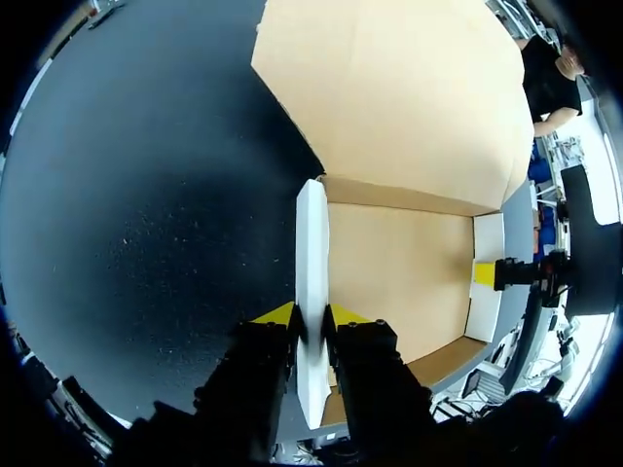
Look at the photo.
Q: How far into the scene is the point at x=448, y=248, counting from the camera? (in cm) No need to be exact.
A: 16 centimetres
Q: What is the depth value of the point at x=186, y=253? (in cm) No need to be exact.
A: 10 centimetres
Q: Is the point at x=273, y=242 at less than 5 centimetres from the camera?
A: nope
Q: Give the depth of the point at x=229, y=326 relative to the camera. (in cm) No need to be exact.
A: 10 centimetres
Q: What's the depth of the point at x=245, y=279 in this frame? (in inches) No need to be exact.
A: 4 inches
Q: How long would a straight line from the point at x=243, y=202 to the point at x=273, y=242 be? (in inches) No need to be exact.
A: 1 inch
